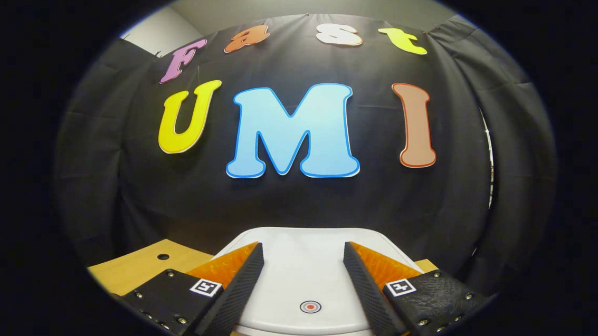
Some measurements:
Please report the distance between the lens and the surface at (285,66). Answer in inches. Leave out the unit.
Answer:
17.8
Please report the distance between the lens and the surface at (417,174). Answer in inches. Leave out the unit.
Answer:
15.9
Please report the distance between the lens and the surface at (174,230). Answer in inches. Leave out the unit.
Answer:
20.2
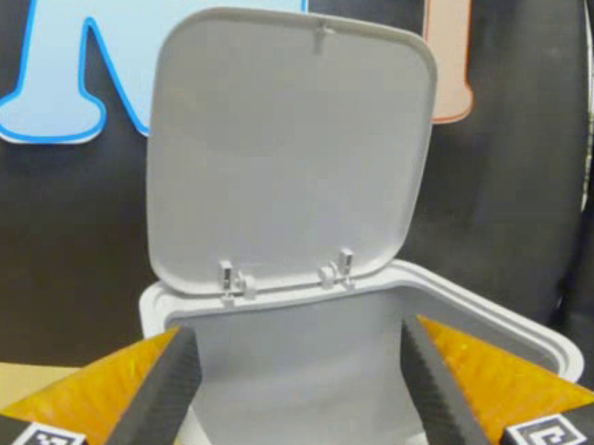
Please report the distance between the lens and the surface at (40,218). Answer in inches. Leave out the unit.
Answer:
18.7
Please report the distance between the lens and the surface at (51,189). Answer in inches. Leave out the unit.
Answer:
18.3
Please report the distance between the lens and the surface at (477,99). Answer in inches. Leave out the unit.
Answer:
27.1
